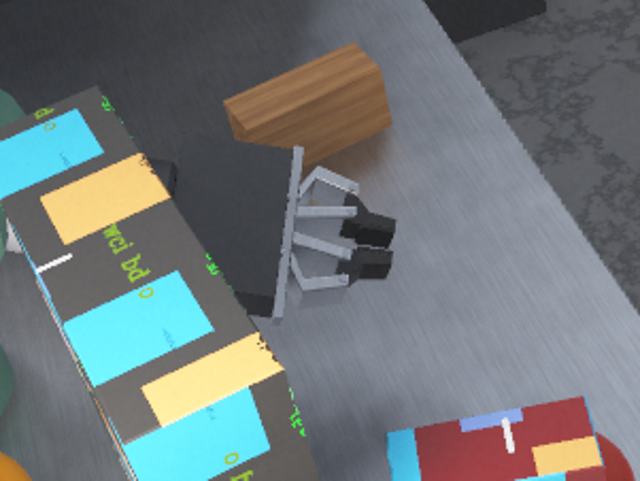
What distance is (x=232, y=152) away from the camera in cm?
83.1

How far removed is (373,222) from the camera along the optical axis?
0.83 metres

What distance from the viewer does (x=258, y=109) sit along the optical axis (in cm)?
101.8

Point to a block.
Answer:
(315, 105)

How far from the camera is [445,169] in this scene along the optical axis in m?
1.01

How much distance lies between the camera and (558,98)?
2.37 metres

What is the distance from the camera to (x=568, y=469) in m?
0.57

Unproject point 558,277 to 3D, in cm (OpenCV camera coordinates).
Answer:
(14.6, 2.3, 90.8)

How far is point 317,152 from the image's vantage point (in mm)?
1039

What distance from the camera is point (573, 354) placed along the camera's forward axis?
85.9 centimetres
